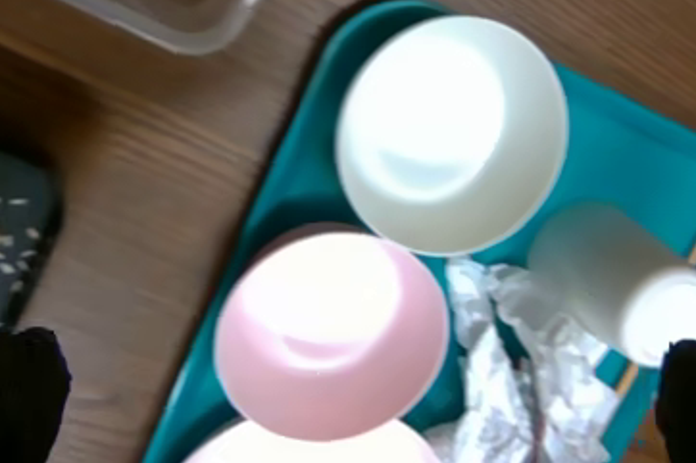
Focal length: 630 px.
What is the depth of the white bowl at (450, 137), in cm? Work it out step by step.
True span ~ 12.2 cm
Edge pixels: (451, 16), (451, 254)
Span in pixels = 254 - 16 = 238 px
Distance = focal length * true span / span in pixels = 630 * 12.2 / 238 = 32.3 cm
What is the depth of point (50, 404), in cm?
9.2
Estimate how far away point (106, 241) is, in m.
0.326
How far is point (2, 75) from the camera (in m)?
0.295
